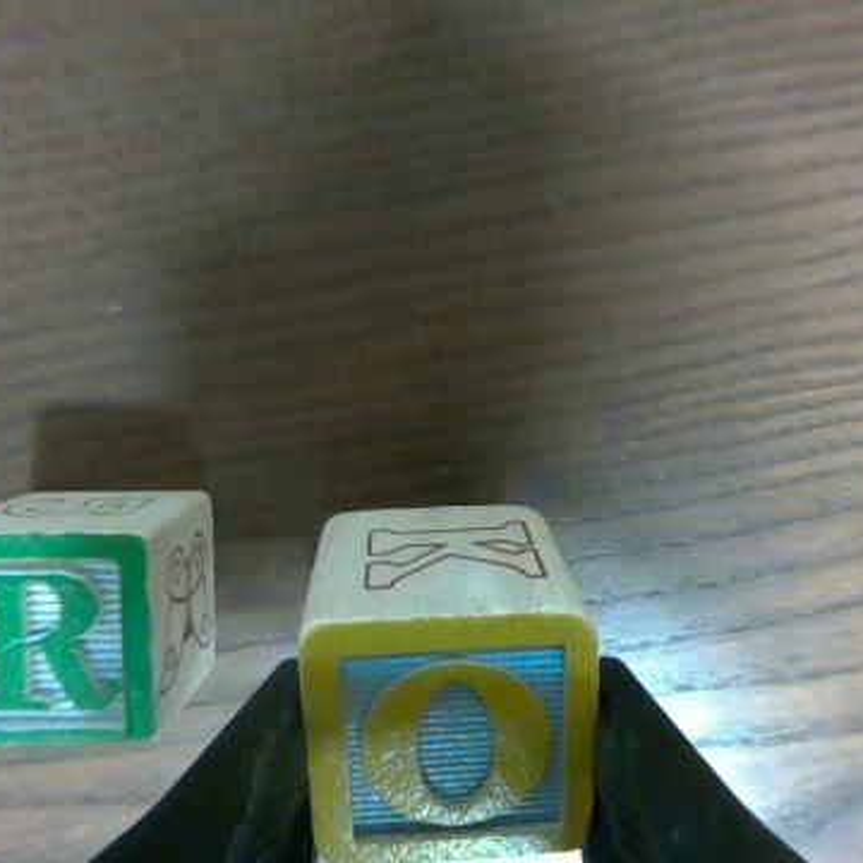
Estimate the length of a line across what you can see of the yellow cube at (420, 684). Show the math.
Real size ≈ 3.0 cm
Opposite edges: (302, 690), (599, 676)
Size in pixels = sqrt((599 - 302)^2 + (690 - 676)^2) = 297 px
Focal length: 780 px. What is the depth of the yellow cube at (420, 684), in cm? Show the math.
Distance from the camera = focal length * real size / size in pixels = 780 * 3.0 / 297 = 7.9 cm
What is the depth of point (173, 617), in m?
0.11
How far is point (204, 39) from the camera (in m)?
0.12
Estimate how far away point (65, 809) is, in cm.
13.1
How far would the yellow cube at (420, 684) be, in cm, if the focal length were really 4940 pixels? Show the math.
Distance from the camera = focal length * real size / size in pixels = 4940 * 3.0 / 297 = 49.9 cm
